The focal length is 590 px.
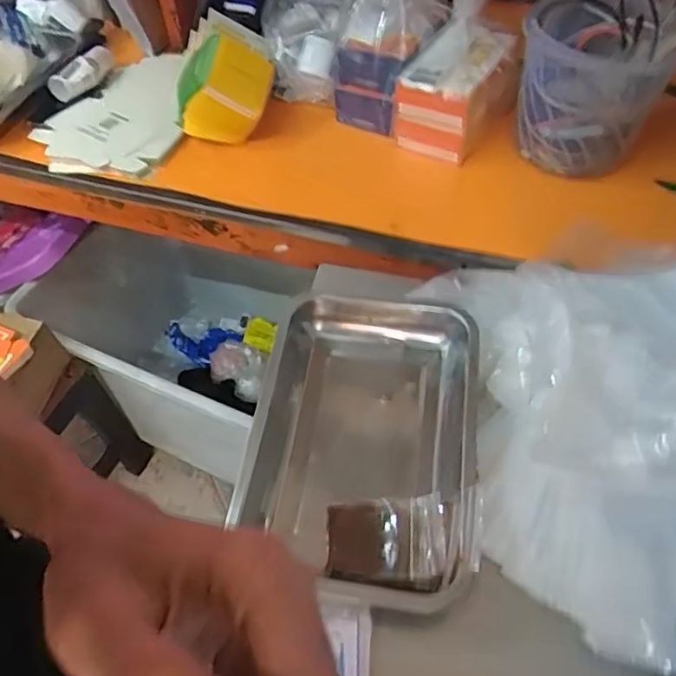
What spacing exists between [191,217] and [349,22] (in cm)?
38.1

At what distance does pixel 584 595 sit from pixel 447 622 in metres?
0.121

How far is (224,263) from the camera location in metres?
1.562

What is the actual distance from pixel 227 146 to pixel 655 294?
2.101 ft

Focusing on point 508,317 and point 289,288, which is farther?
point 289,288

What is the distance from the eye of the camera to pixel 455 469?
0.555m

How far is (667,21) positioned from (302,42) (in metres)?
0.540

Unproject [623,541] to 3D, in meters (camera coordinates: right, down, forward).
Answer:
(0.249, 0.177, 0.515)

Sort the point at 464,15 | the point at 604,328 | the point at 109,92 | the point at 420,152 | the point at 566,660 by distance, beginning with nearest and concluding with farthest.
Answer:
the point at 566,660, the point at 604,328, the point at 464,15, the point at 420,152, the point at 109,92

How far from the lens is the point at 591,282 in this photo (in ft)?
1.995

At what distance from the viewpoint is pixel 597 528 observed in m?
0.522

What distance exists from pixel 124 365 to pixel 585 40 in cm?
91.2

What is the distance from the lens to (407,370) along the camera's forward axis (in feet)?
2.102

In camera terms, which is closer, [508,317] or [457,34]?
[508,317]

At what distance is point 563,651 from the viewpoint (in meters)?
0.496

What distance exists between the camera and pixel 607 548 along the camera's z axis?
1.697 ft

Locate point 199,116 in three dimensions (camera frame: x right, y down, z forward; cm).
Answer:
(-20.7, -33.2, 88.5)

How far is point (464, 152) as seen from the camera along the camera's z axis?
88.3 centimetres

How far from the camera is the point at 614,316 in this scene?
588 mm

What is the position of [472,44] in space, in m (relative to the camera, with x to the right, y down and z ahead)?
(0.190, -0.414, 0.828)

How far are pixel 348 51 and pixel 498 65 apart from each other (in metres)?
0.220

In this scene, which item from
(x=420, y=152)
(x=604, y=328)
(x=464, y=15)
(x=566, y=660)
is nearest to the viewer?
(x=566, y=660)

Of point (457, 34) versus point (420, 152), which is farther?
point (420, 152)
